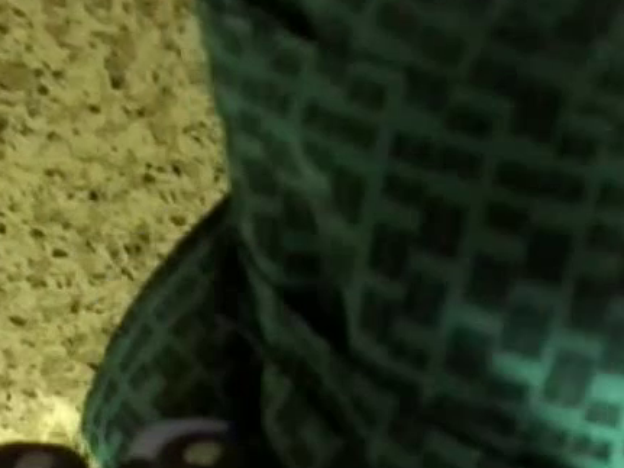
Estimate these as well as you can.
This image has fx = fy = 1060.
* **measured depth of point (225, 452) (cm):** 12.3
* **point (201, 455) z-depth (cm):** 12.2
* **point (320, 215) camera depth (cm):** 11.2
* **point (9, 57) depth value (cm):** 23.7
